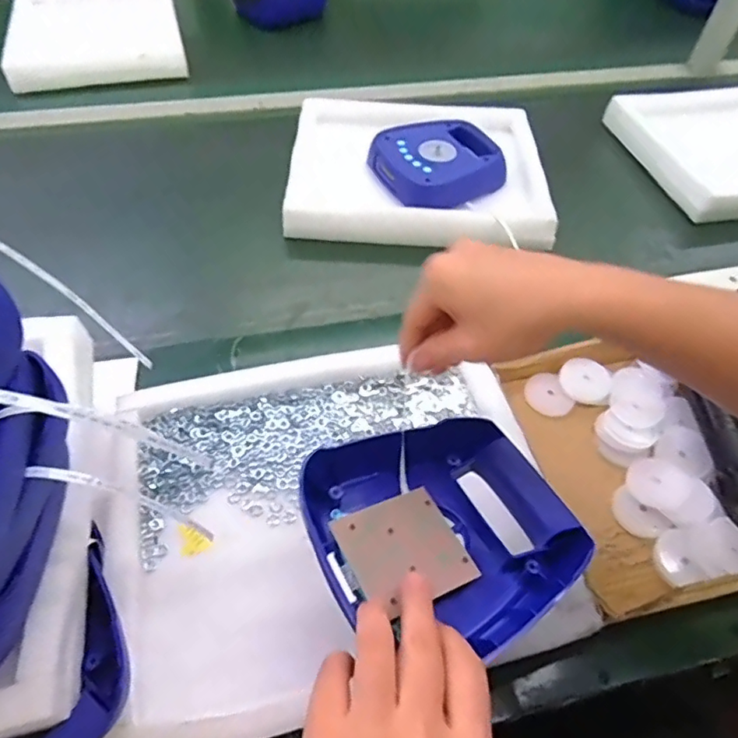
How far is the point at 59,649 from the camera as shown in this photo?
33.0 centimetres

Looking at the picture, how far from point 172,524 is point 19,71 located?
833 millimetres

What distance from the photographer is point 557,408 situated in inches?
22.39

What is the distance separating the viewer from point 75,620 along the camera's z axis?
0.354m

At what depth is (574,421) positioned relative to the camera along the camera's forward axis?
0.562 m

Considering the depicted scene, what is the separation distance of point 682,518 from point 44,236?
0.891m

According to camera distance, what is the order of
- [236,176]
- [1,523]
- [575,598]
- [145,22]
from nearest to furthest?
[1,523]
[575,598]
[236,176]
[145,22]

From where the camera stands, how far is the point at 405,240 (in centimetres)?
71.6

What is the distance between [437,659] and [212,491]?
0.259 meters

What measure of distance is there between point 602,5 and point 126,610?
1.517 m

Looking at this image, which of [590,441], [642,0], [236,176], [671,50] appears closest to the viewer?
[590,441]

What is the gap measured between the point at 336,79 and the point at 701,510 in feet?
3.820

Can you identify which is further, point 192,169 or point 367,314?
point 192,169

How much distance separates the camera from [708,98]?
89.1cm

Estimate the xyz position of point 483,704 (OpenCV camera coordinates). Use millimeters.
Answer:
(59, 172, 284)

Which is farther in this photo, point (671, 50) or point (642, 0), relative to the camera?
point (642, 0)

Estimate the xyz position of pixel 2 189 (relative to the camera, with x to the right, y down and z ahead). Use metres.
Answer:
(-0.533, -0.261, 0.806)

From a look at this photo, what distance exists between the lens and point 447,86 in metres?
0.985

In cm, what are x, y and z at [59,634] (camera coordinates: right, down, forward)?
(-18.7, 16.0, 33.4)

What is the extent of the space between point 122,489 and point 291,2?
1.020 m

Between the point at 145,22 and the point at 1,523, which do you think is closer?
the point at 1,523

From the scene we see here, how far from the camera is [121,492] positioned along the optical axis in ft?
1.518

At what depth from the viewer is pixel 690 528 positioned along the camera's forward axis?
1.575 feet
